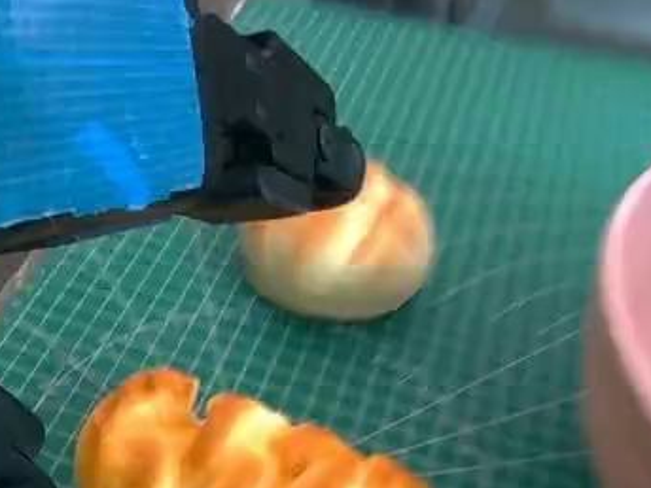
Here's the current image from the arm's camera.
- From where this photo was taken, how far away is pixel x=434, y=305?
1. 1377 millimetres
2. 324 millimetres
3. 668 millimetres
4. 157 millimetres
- 2
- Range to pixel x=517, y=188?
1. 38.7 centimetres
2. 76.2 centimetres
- 1
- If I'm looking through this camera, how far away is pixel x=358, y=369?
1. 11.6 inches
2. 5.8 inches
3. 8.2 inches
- 1
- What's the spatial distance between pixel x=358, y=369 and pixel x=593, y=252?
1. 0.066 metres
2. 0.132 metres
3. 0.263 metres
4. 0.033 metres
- 2
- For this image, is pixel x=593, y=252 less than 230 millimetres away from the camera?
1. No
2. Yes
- 1
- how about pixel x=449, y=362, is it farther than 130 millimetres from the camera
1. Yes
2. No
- 1
